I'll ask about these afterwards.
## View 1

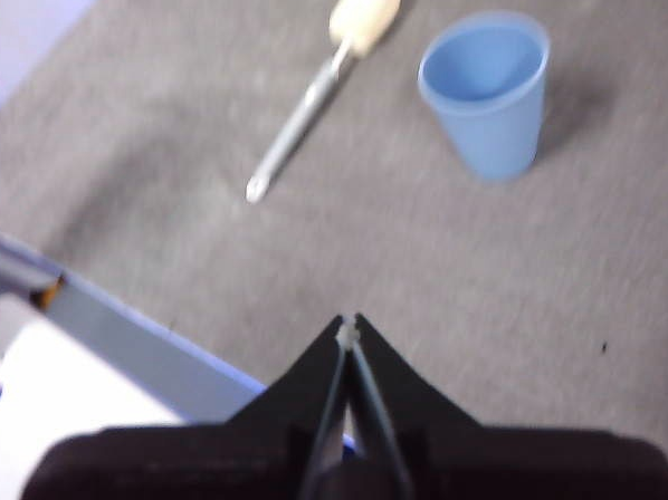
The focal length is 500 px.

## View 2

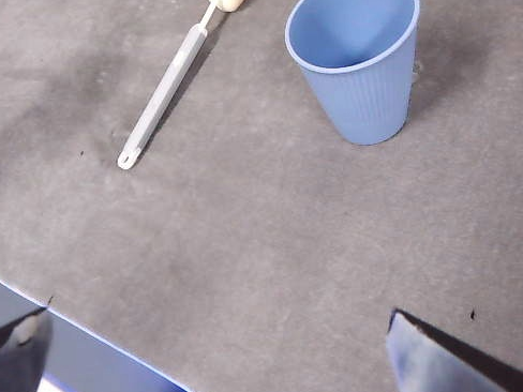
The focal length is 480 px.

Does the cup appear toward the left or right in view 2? right
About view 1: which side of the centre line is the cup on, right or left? right
